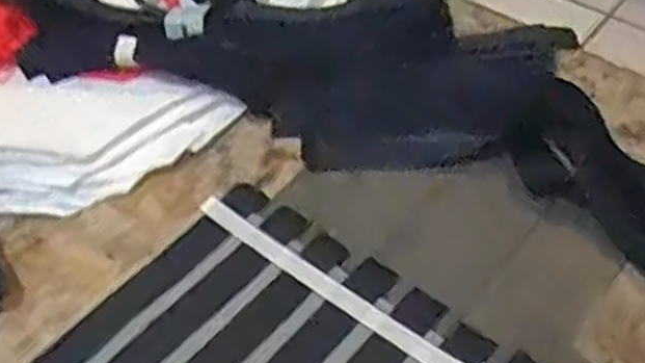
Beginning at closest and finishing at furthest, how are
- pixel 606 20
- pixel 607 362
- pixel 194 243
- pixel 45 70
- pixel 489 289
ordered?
1. pixel 607 362
2. pixel 489 289
3. pixel 194 243
4. pixel 45 70
5. pixel 606 20

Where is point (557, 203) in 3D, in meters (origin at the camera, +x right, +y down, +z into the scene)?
(0.149, 0.014, 0.512)

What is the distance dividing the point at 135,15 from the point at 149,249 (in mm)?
185

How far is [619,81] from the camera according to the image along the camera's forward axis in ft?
1.850

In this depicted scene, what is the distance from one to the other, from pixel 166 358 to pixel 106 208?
0.119 m

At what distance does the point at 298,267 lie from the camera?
504mm

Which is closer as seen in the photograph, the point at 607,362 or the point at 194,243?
the point at 607,362

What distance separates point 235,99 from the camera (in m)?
0.594

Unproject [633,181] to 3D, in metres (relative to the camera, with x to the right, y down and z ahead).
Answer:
(0.193, 0.000, 0.498)

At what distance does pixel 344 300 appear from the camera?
483 millimetres

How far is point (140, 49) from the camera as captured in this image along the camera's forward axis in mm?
603

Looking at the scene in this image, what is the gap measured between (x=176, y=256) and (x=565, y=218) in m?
0.246

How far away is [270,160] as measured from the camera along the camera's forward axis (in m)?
0.570

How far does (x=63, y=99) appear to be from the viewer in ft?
1.931

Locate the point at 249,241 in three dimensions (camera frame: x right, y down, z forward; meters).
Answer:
(-0.045, 0.038, 0.522)

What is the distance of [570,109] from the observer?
526mm

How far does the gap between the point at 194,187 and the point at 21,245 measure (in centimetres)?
11.4

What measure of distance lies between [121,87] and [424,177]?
0.226 m

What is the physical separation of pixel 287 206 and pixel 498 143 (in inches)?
5.71

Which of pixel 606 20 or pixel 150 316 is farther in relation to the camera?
pixel 606 20

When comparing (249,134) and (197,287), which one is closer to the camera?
(197,287)

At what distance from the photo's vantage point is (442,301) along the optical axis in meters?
0.476

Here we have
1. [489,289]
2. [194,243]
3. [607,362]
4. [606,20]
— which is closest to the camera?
[607,362]
